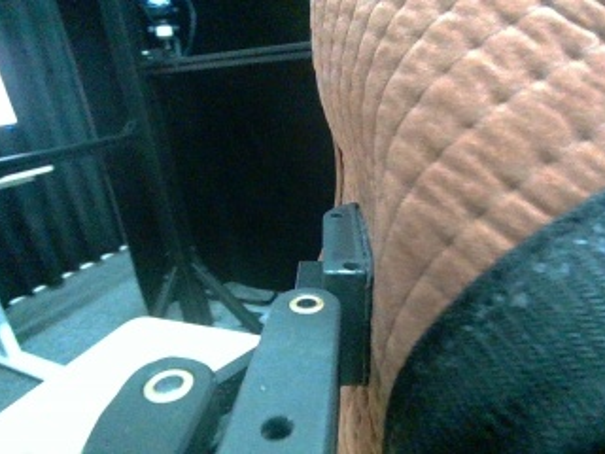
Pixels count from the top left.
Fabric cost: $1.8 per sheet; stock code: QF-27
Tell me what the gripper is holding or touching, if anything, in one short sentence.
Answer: The gripper appears to be touching a quilted brown fabric item.
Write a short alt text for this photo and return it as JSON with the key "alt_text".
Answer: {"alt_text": "Close-up of a dark gripper beside quilted brown fabric, with a white surface and dark curtains behind"}
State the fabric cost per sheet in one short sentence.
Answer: The fabric costs $1.8 per sheet.
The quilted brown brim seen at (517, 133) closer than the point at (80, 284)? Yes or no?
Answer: Yes
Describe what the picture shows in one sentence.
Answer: A dark gripper is next to a quilted brown fabric item with a black textured part, above a white surface in a room with a black frame and dark curtains.
